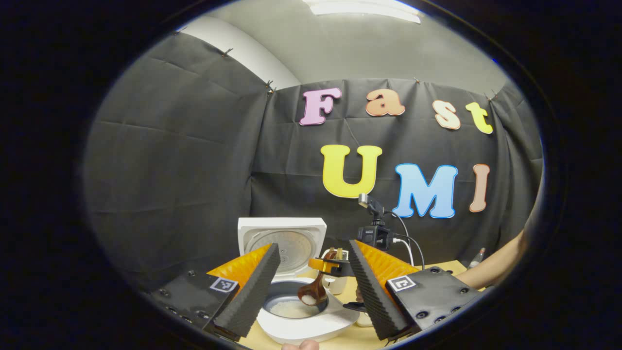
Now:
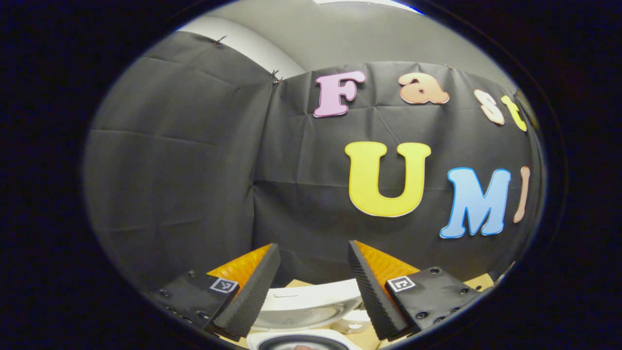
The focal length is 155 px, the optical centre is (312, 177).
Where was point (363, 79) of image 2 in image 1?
[339, 96]
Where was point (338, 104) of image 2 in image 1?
[318, 115]
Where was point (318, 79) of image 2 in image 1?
[304, 94]
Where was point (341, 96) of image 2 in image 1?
[321, 109]
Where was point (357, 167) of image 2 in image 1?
[329, 163]
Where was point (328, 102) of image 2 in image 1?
[310, 113]
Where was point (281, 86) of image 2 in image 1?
[275, 96]
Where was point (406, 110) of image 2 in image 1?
[368, 121]
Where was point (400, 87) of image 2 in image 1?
[367, 102]
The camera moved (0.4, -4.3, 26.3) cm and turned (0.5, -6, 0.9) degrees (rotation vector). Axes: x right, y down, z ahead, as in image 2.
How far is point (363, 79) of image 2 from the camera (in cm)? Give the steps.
Same point in image 1: (339, 96)
Lens distortion: too large to triangulate
Estimated depth ≈ 66.2 cm
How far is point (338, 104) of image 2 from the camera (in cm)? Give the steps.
Same point in image 1: (318, 115)
Lens distortion: too large to triangulate
Estimated depth ≈ 71.4 cm
